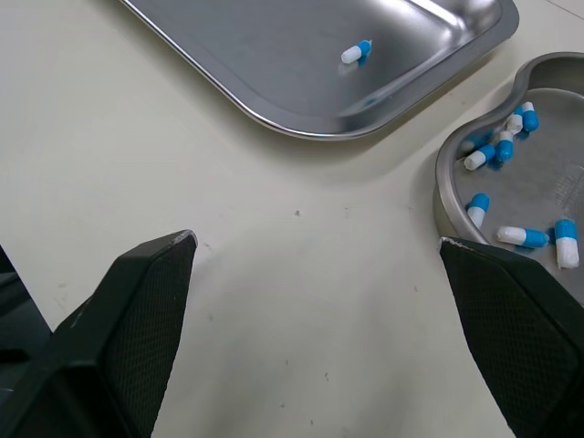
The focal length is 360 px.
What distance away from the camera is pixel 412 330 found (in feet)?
0.451

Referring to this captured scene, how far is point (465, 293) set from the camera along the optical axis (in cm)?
8.8

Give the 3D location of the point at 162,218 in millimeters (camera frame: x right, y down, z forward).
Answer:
(-56, -2, 154)

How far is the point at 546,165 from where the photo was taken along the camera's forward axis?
19.3 centimetres

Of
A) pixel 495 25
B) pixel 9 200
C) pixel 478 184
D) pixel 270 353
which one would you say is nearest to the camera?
pixel 270 353

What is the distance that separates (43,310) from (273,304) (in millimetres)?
87

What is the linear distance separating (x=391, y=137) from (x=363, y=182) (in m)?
0.035

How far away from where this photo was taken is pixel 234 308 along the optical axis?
136mm

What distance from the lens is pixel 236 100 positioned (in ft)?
0.527

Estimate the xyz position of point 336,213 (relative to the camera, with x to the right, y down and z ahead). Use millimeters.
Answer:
(21, -5, 164)

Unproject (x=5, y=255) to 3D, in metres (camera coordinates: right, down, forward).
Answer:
(-0.115, 0.012, 0.140)

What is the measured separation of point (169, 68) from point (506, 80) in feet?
0.684

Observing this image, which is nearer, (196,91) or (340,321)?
(340,321)

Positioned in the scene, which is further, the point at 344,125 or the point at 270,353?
the point at 344,125

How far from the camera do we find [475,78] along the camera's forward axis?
0.215 m

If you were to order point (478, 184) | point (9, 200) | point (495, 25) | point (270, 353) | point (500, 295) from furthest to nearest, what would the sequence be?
point (495, 25), point (478, 184), point (9, 200), point (270, 353), point (500, 295)

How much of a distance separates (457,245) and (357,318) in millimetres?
60

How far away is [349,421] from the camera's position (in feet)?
0.399

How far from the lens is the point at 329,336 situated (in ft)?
0.445

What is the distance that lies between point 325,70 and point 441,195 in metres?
0.116

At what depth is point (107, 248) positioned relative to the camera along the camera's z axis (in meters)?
0.145

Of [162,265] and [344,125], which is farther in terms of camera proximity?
[344,125]

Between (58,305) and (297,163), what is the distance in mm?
118
